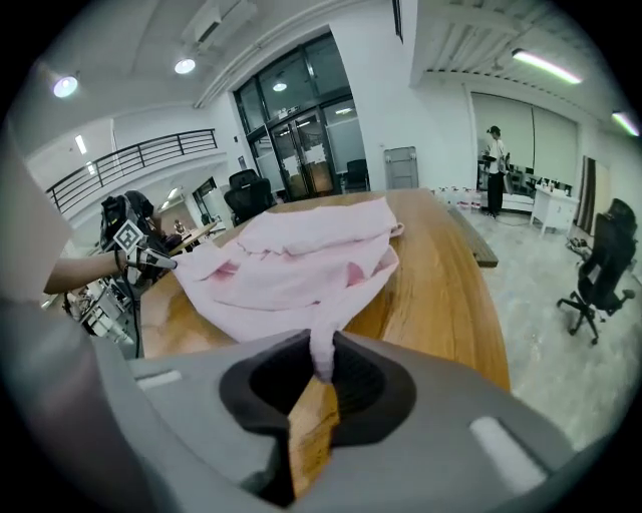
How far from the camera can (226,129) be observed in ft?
12.019

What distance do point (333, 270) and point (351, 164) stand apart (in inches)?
154.91

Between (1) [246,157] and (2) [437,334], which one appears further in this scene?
(1) [246,157]

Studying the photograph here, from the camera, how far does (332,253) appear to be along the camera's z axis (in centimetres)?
28.5

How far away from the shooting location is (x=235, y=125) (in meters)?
3.501

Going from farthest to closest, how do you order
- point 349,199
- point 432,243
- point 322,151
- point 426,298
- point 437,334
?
point 322,151, point 349,199, point 432,243, point 426,298, point 437,334

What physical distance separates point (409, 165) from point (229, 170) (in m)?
5.744

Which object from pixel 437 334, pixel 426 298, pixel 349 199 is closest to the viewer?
pixel 437 334

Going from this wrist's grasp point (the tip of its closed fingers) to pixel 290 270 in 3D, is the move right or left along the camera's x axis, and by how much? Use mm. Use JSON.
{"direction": "left", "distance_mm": 36}

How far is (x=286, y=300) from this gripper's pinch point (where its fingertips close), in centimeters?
8.0

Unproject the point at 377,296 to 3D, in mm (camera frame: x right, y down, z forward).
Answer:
(75, 53, 193)

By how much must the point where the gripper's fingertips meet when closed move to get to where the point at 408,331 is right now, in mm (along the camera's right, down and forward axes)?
(104, 30, 39)

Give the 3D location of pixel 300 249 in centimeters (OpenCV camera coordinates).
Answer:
(-4.5, -1.4, 31.3)

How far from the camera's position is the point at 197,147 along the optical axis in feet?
11.442

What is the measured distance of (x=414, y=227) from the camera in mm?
322

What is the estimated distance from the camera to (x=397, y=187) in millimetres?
2924

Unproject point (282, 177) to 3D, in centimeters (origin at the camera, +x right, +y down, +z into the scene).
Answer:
(-123.7, -248.2, 435.6)

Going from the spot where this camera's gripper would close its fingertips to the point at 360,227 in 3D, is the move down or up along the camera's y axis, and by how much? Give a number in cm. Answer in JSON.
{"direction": "up", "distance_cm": 11.3}

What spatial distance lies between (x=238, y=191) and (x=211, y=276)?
151.5cm

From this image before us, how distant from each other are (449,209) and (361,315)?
3546mm

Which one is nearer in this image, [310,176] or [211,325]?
[211,325]

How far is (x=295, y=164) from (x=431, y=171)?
3.538m

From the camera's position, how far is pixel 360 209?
0.347 m

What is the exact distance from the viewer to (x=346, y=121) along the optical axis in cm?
290.1

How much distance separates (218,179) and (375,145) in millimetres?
5937

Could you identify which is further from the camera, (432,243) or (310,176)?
(310,176)

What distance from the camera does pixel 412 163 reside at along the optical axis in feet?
8.332
